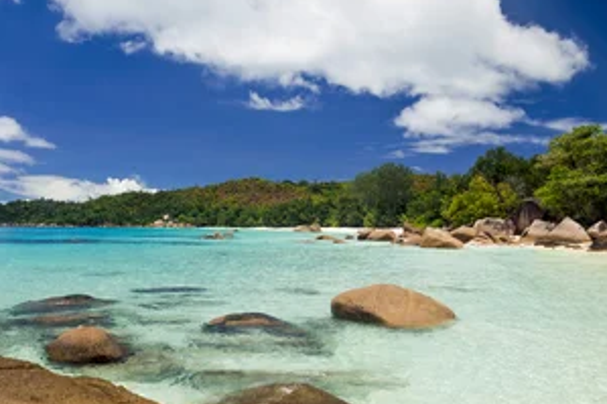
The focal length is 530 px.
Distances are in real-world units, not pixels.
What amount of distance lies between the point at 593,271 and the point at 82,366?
94.5 feet

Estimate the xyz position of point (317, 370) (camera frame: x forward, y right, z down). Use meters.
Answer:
(10.28, 0.22, 3.36)

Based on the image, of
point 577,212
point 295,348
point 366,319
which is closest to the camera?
point 295,348

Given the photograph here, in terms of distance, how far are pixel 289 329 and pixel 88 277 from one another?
1740 centimetres

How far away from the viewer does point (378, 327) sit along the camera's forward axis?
46.2 feet

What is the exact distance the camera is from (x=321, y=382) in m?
9.52

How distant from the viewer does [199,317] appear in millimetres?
15377

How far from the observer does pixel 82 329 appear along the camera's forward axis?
1044 cm

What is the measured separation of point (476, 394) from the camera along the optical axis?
9240mm

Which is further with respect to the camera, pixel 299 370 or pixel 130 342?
pixel 130 342

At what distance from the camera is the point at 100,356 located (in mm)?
9976

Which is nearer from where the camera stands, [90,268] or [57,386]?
[57,386]

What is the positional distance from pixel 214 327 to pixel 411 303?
5.36m

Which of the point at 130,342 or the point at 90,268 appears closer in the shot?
the point at 130,342

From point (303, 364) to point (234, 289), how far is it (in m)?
11.9

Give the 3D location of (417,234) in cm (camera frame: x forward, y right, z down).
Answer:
(6331, 1247, 413)

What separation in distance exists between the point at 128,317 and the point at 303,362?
693cm

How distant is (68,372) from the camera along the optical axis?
9.30 m

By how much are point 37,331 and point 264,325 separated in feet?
19.9

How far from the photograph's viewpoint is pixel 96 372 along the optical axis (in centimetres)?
952

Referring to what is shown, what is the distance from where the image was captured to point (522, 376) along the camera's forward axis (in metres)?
10.4

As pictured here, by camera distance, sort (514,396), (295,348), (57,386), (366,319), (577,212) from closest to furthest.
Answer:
(57,386)
(514,396)
(295,348)
(366,319)
(577,212)

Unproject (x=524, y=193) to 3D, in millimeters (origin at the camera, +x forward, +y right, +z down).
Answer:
(84716, 31709, -542)
